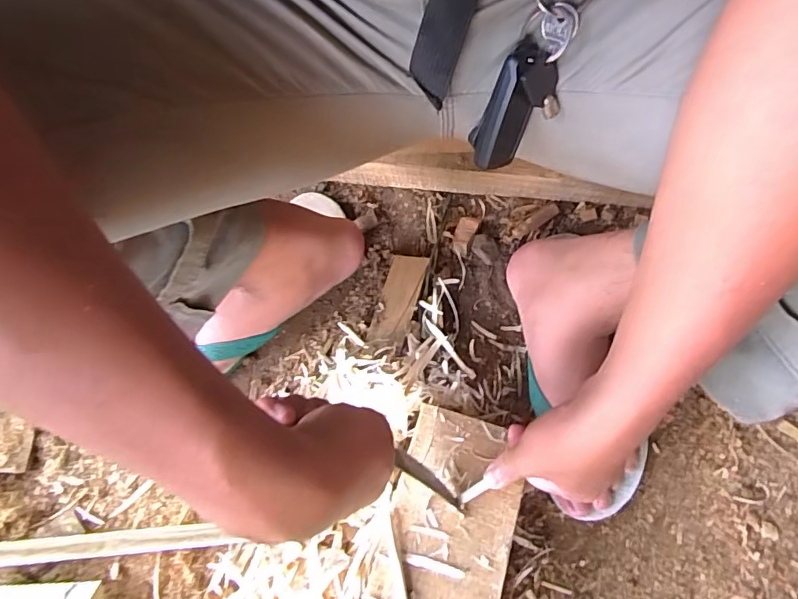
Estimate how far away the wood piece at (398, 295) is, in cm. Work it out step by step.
Endpoints: (412, 256), (384, 342)
Actual size ≈ 9.0 cm
Size in pixels = sqrt((412 - 384)^2 + (342 - 256)^2) = 90 px
Focal length ≈ 530 px
Depth = focal length * actual size / size in pixels = 530 * 9.0 / 90 = 53.0 cm
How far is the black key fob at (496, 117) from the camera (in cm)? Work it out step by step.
Endpoints: (519, 47), (481, 169)
Actual size ≈ 7.6 cm
Size in pixels = sqrt((519 - 481)^2 + (169 - 47)^2) = 128 px
Depth = focal length * actual size / size in pixels = 530 * 7.6 / 128 = 31.5 cm
